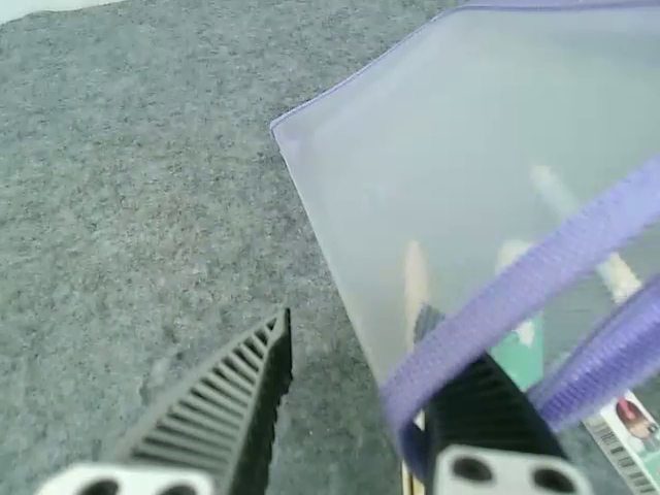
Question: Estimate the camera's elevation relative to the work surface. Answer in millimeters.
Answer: approx. 194 millimetres

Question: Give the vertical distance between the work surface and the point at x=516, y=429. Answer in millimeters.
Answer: approx. 106 millimetres

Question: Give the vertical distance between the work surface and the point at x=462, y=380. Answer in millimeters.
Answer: approx. 95 millimetres

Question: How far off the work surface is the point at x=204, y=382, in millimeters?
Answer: approx. 97 millimetres

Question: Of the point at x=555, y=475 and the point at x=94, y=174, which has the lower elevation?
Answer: the point at x=94, y=174

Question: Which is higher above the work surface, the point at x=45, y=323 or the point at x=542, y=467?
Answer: the point at x=542, y=467

